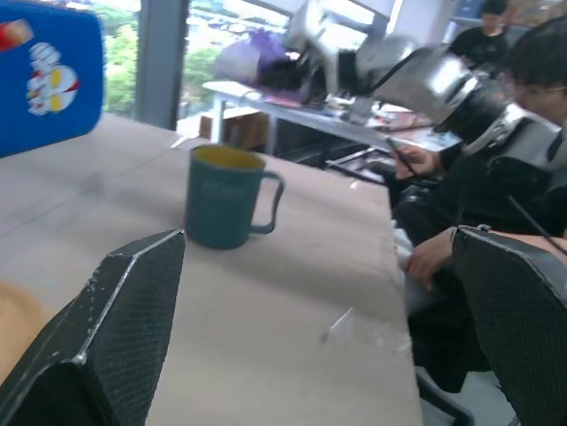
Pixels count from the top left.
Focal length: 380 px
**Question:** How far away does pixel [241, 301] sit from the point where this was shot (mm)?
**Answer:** 341

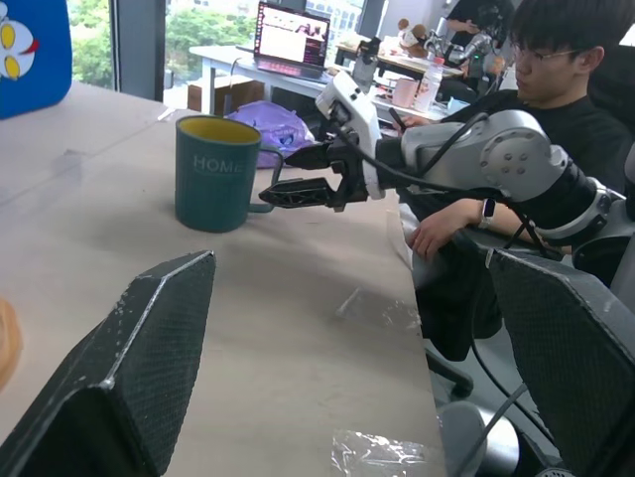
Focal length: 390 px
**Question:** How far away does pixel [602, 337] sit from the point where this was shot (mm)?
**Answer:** 63

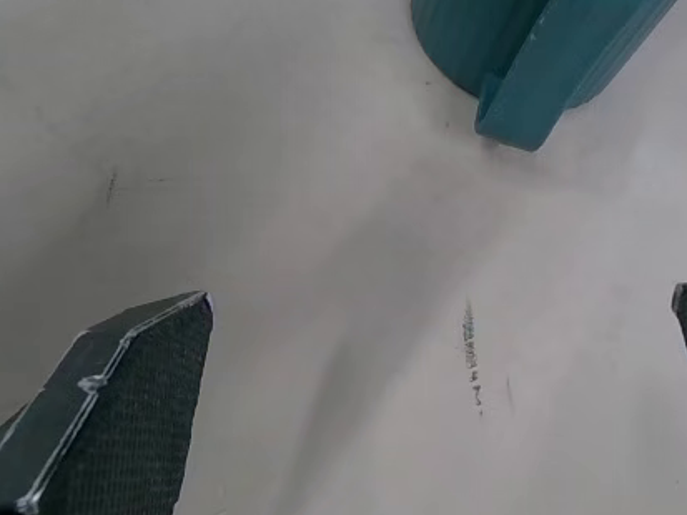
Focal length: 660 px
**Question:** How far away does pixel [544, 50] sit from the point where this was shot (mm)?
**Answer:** 145

